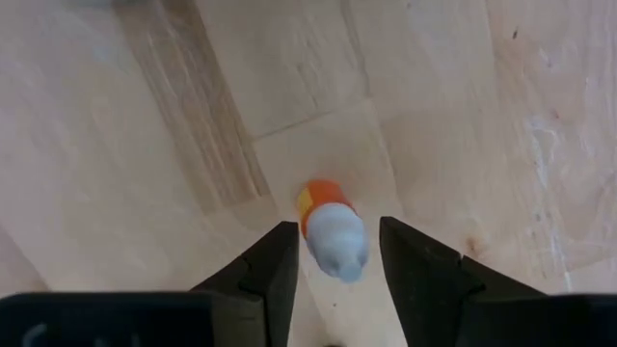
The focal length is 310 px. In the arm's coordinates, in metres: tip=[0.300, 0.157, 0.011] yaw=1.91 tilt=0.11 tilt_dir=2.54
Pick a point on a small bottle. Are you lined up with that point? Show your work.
Small bottle: at (331, 222)
Spot straight below the gripper: (340, 227)
Gap right in the image ~ -0.005 m
Gap up in the image ~ 0.007 m
Image right, in the arm's axes = (cos(yaw), sin(yaw)) = (cos(1.91), sin(1.91)) = (-0.333, 0.943)
Image up, in the arm's axes = (-sin(yaw), cos(yaw)) = (-0.943, -0.333)
Move = gap right * image right + gap up * image up = -0.005 * (-0.333, 0.943) + 0.007 * (-0.943, -0.333) = (-0.005, -0.007) m
New position = tip + move = (0.300, 0.157) + (-0.005, -0.007) = (0.295, 0.150) m
Length of the move = sqrt((-0.005)**2 + (-0.007)**2) = 0.009 m
Lined up (within 0.02 m)? 0.009 < 0.02, so yes
